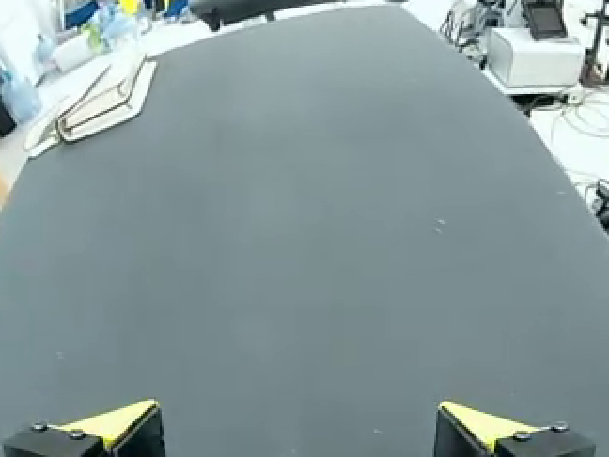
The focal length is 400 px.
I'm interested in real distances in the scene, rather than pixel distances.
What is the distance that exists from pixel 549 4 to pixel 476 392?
6.732ft

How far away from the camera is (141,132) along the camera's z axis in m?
0.493

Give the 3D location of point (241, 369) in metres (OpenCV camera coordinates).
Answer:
(-0.043, 0.096, 0.258)

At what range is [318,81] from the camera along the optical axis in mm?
491

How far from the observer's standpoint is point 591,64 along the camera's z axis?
1674mm

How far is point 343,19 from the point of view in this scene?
63.6 cm

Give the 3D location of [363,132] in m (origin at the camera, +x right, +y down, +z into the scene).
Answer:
(0.062, -0.101, 0.406)

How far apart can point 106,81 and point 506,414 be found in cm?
63.5

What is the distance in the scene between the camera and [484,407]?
213mm

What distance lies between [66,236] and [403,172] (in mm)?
360

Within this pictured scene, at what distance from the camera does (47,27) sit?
338.7 cm

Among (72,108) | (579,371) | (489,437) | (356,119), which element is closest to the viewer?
(489,437)

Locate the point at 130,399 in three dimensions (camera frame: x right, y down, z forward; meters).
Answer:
(-0.129, 0.123, 0.253)

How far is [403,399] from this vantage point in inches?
8.95

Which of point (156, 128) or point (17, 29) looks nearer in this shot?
point (156, 128)

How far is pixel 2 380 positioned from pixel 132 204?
0.754 feet

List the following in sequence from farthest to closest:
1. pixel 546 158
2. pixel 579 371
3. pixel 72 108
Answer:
pixel 72 108
pixel 546 158
pixel 579 371

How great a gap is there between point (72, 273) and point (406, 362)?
0.321m

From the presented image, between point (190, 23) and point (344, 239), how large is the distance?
3.778m

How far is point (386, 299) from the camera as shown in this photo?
0.276m

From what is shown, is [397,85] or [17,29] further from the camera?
[17,29]

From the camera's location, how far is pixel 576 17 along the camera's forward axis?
8.565 feet
